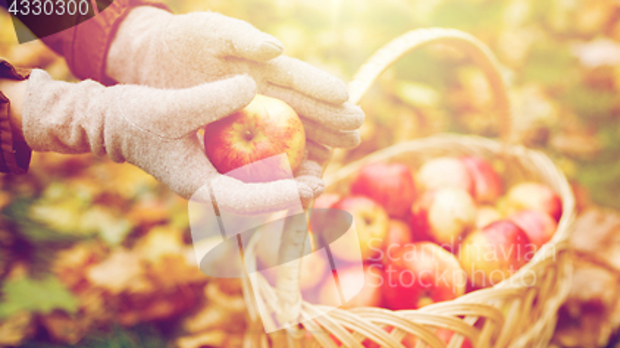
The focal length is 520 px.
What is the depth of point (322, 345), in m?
0.469
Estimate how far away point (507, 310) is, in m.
0.506
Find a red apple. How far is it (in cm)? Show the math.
Location: (257, 141)
Edge pixels: (206, 150), (304, 134)
Apparent size = √((304 − 206)² + (150 − 134)²) = 99 px
Real size ≈ 7.8 cm
Distance = focal length × real size / apparent size = 520 × 7.8 / 99 = 41.0 cm
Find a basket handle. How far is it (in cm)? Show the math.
Location: (359, 93)
Edge pixels: (279, 322), (465, 34)
Apparent size = √((465 − 279)² + (322 − 34)²) = 343 px
Real size ≈ 31.8 cm
Distance = focal length × real size / apparent size = 520 × 31.8 / 343 = 48.2 cm
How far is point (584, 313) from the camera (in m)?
0.666
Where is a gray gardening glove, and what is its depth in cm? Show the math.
Location: (153, 134)
Edge pixels: (27, 96), (321, 187)
Apparent size = √((321 − 27)² + (187 − 96)²) = 308 px
Real size ≈ 22.8 cm
Distance = focal length × real size / apparent size = 520 × 22.8 / 308 = 38.5 cm
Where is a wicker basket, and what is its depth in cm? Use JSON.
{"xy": [478, 316], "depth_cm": 48.7}
